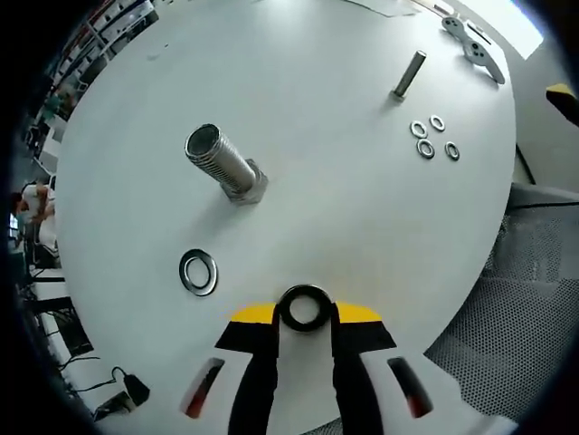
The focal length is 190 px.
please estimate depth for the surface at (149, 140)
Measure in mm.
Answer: 146 mm
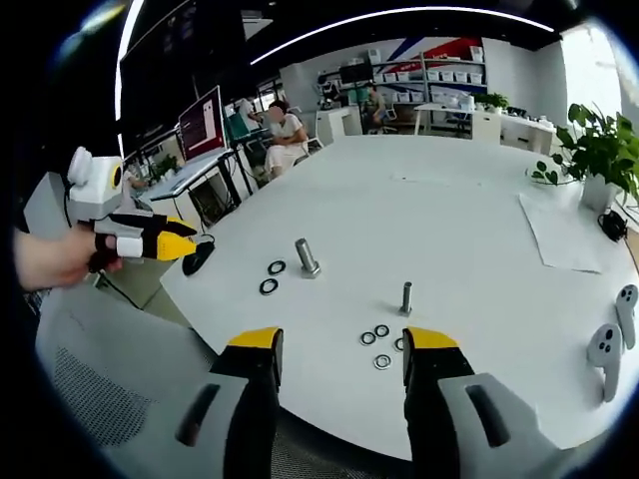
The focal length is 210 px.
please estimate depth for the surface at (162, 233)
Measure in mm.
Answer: 171 mm
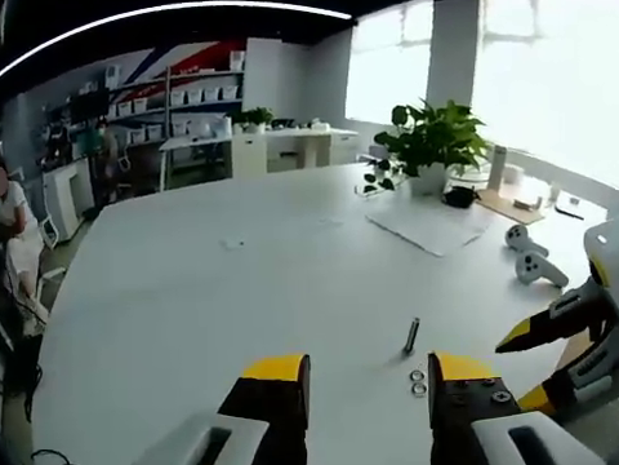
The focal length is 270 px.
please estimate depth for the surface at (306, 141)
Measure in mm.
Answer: 3559 mm
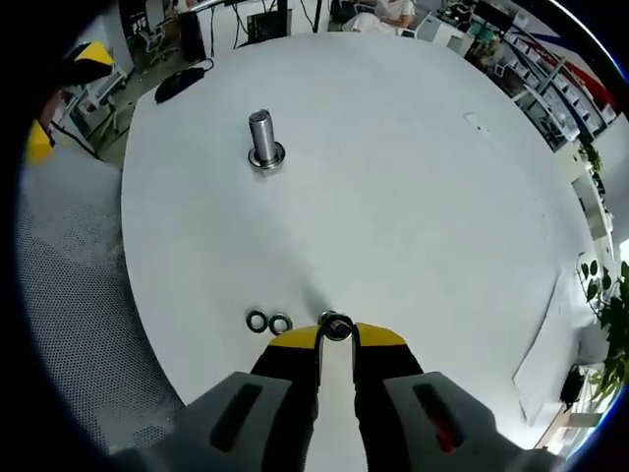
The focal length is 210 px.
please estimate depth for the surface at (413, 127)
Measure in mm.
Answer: 254 mm
